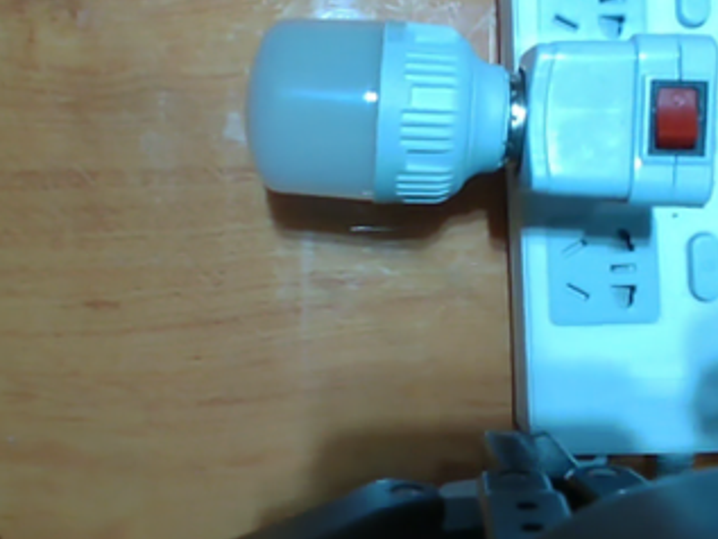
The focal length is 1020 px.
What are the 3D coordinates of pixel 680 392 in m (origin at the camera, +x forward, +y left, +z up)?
(0.316, -0.098, -0.037)

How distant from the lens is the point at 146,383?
0.35 metres

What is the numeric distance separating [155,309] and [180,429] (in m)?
0.04

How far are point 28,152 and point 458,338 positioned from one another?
0.16 metres

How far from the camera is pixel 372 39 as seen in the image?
262mm

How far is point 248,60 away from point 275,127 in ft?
0.29

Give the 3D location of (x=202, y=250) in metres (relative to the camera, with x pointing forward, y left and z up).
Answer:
(0.348, 0.053, 0.007)

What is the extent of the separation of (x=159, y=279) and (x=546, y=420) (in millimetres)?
136

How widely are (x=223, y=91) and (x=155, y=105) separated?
0.02 metres

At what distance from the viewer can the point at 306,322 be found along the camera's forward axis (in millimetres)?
349

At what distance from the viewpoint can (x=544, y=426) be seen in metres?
0.32

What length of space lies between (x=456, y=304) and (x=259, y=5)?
0.401 feet

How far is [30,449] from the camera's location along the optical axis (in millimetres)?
350

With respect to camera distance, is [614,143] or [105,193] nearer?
[614,143]

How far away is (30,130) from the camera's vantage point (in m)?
0.35

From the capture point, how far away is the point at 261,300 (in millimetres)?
349

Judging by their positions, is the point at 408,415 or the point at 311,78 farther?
the point at 408,415

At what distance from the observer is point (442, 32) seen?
0.27 metres

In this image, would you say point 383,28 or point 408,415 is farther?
point 408,415

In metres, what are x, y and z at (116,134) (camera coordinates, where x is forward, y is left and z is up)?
(0.348, 0.083, 0.046)

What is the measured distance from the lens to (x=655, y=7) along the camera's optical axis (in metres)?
0.31
